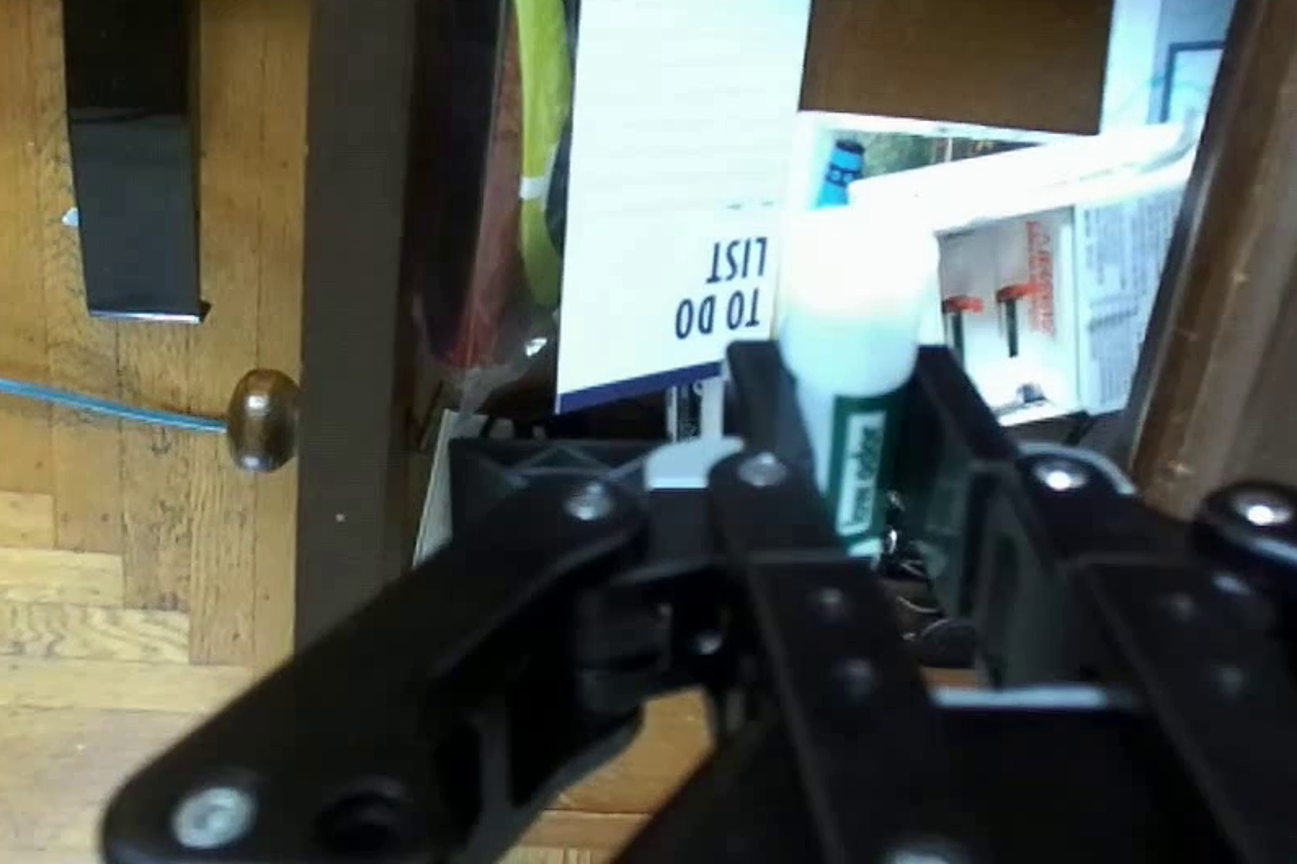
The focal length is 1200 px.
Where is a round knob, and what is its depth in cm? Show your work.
Location: (263, 396)
Edges: (262, 369), (262, 471)
Size in the image = 471 - 369 = 102 px
True size: about 2.6 cm
Depth = focal length * true size / size in the image = 1200 * 2.6 / 102 = 30.6 cm
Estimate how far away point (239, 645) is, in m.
1.03
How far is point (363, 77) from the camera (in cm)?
23.7
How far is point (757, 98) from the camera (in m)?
0.30
